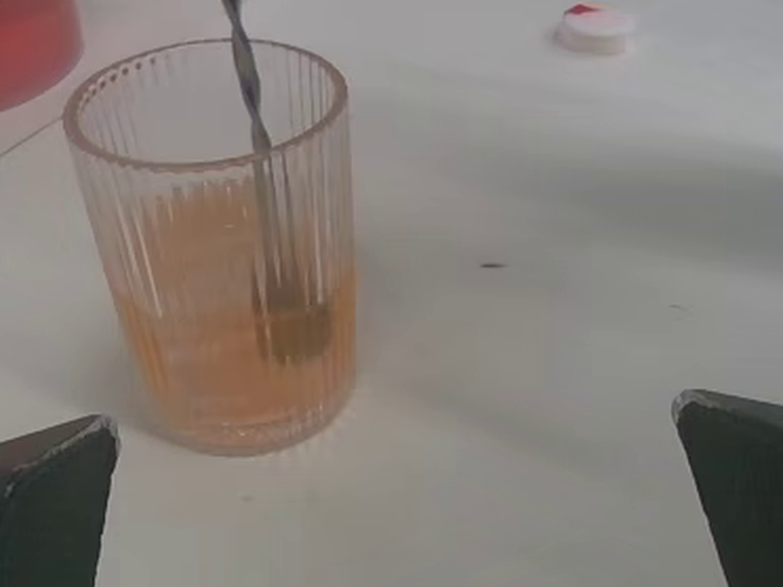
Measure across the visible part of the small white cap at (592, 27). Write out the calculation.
Actual span ≈ 3.6 cm
Endpoints: (561, 24), (635, 33)
Span in pixels = √((635 - 561)² + (33 - 24)²) = 75 px
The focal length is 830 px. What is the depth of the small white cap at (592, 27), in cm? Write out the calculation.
Depth = focal length × actual span / span in pixels = 830 × 3.6 / 75 = 39.8 cm
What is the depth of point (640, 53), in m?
0.401
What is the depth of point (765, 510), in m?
0.082
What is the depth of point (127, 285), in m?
0.220
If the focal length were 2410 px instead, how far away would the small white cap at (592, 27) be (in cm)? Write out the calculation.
Depth = focal length × actual span / span in pixels = 2410 × 3.6 / 75 = 115.7 cm
